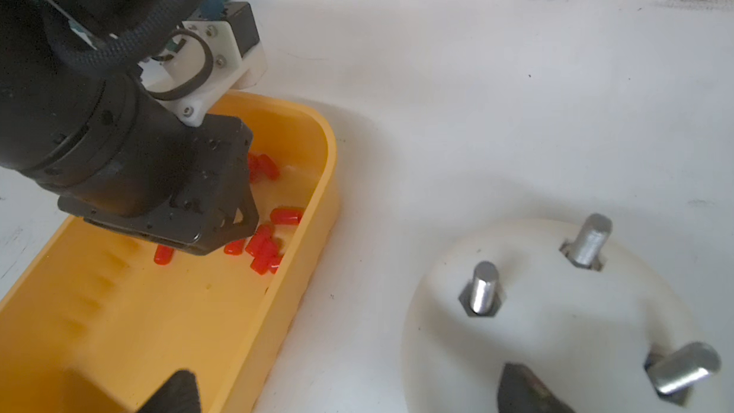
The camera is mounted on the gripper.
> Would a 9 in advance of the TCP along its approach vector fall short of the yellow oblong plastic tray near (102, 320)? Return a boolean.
False
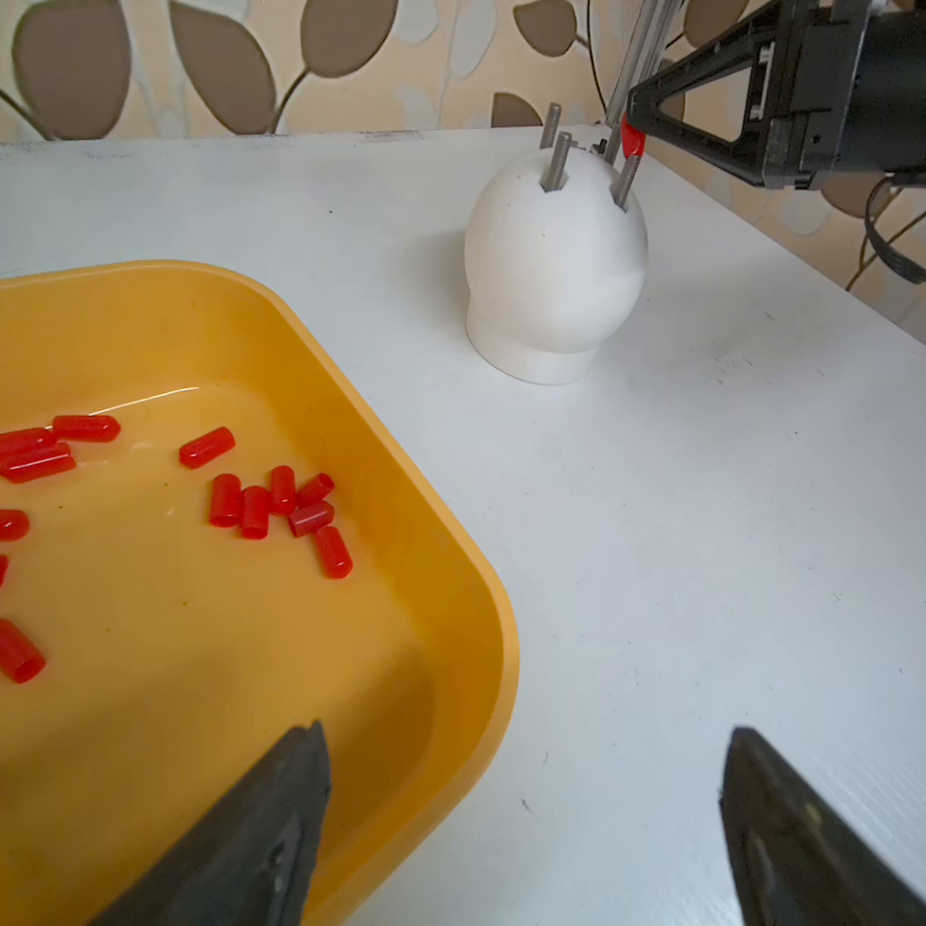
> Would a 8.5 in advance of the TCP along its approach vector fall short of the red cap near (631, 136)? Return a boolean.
True
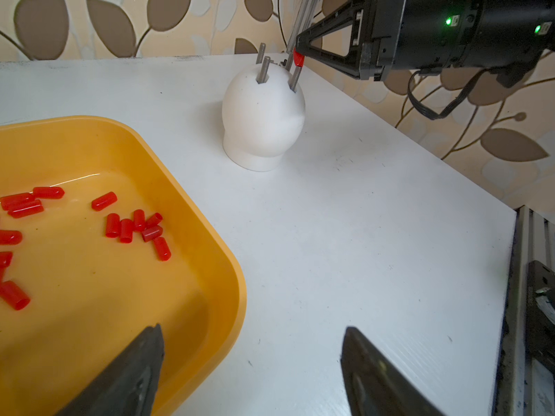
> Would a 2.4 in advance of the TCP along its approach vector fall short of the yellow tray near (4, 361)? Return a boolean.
False
